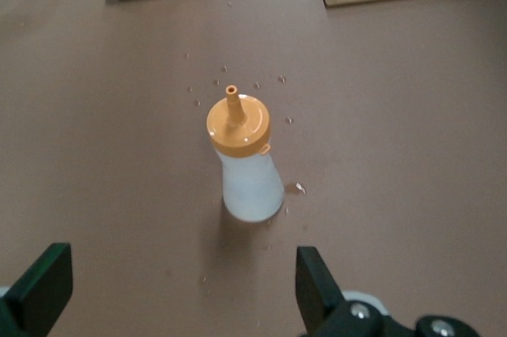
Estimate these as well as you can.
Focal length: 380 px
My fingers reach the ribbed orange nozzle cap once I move 3.0 cm right, 4.0 cm up and 12.3 cm forward.
